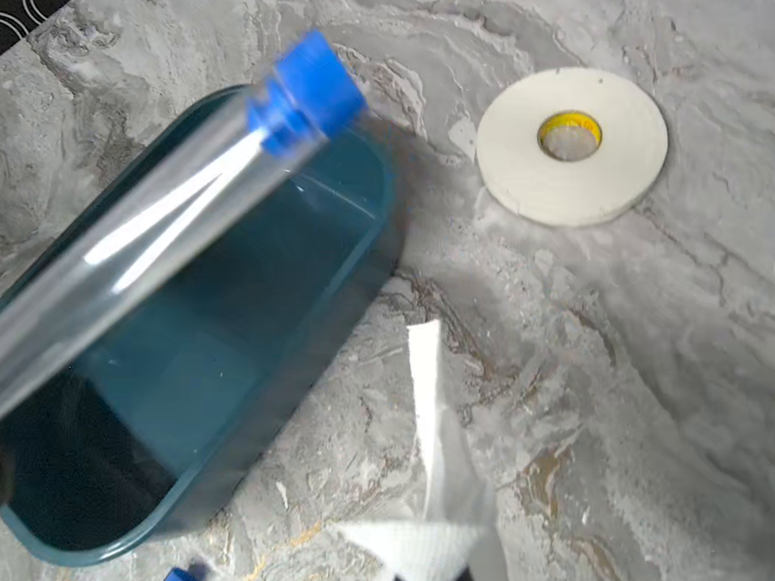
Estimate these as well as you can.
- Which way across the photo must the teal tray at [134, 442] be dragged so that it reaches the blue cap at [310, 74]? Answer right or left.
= right
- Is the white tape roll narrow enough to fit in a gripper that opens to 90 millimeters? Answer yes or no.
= no
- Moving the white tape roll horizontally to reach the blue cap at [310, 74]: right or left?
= left
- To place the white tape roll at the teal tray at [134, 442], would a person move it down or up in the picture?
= down
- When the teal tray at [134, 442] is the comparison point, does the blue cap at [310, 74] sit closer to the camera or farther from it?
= closer
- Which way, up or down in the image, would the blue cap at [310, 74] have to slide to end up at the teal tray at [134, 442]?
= down
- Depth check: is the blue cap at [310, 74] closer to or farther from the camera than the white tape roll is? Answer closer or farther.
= closer
